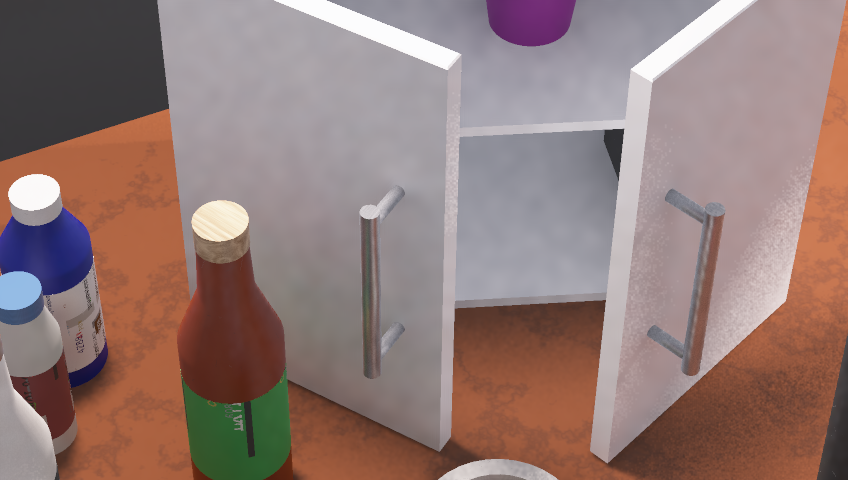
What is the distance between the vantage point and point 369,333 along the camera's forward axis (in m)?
1.18

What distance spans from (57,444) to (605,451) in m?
0.34

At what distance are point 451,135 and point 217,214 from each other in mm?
131

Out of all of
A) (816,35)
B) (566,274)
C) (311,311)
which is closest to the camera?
(816,35)

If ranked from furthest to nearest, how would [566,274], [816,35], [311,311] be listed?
[566,274], [311,311], [816,35]

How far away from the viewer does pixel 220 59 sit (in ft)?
3.76

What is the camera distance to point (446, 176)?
1.11m

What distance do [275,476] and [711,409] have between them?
0.927 ft

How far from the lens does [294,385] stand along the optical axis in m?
1.32

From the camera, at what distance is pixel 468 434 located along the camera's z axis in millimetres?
1294

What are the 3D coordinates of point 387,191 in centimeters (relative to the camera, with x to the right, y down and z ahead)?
(-2.0, -2.7, 114.2)

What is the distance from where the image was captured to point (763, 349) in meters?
1.34

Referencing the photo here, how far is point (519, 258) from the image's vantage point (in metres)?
1.39

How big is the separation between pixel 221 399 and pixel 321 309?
0.371ft

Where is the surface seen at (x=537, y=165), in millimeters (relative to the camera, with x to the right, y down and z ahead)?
(79, -52, 1448)

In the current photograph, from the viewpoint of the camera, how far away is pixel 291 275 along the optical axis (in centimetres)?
124.3

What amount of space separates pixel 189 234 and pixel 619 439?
29.1 cm

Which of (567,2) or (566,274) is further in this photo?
(566,274)

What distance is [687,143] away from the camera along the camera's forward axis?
1119mm

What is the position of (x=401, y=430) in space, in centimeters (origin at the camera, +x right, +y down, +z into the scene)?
(-1.4, 11.8, 128.8)

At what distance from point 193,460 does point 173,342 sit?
0.14 meters

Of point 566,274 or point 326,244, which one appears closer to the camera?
point 326,244
